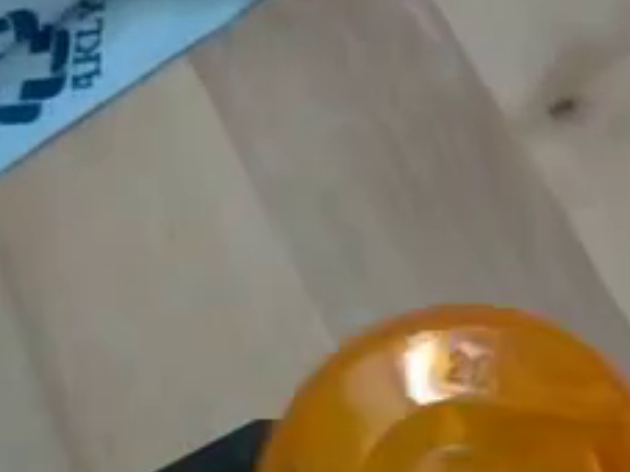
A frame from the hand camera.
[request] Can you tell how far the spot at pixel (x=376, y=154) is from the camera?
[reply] 16.1 centimetres
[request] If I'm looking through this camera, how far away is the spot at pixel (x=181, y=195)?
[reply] 17.1 centimetres
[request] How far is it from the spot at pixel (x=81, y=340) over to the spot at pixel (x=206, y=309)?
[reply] 2.3 centimetres
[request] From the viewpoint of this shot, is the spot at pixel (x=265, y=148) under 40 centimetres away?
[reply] yes
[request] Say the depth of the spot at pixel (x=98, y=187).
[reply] 17.6 centimetres
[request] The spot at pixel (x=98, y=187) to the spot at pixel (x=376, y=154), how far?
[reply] 5.1 centimetres
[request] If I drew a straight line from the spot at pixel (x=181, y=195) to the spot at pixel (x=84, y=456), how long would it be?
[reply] 4.8 centimetres
